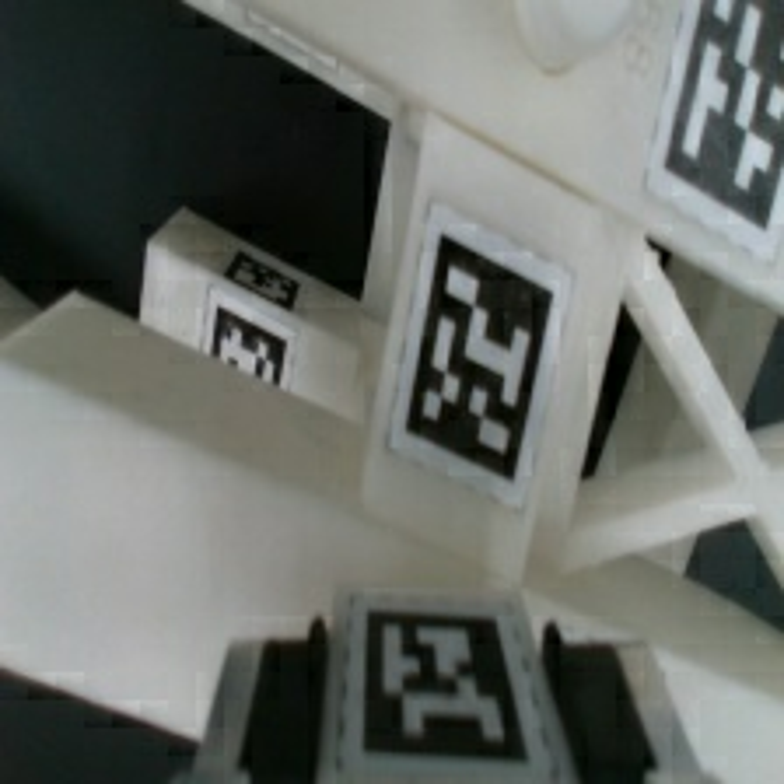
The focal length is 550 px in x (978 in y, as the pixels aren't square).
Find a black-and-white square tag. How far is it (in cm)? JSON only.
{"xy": [484, 330], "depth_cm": 9.5}
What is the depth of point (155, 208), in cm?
18.0
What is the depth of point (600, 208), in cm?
9.3
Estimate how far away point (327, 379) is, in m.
0.17
